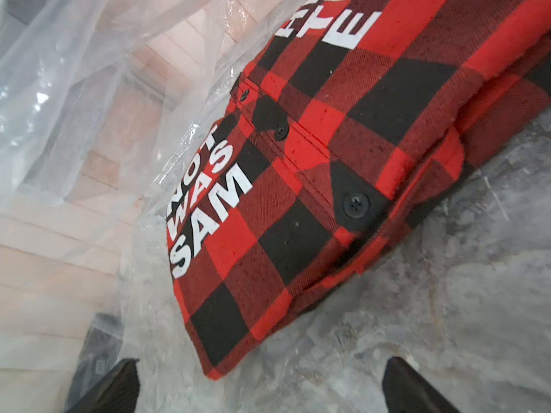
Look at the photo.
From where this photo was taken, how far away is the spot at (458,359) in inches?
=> 5.3 inches
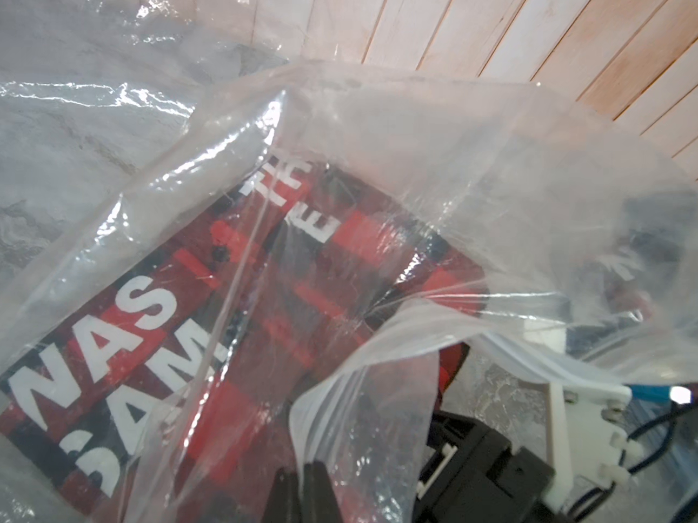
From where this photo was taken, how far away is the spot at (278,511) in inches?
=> 2.9 inches
